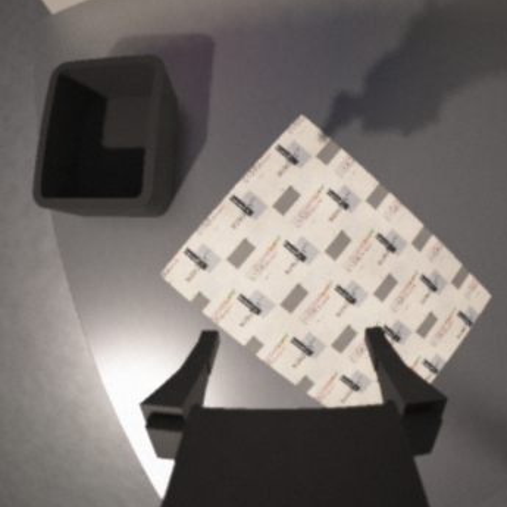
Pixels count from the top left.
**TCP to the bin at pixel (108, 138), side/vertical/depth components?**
left 18.1 centimeters; up 8.4 centimeters; forward 19.7 centimeters

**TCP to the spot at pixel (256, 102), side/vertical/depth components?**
left 3.3 centimeters; up 11.3 centimeters; forward 23.1 centimeters

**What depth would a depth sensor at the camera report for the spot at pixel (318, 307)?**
34.0 centimeters

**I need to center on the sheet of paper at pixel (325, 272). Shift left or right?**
right

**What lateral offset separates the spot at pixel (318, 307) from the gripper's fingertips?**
right 2.8 centimeters

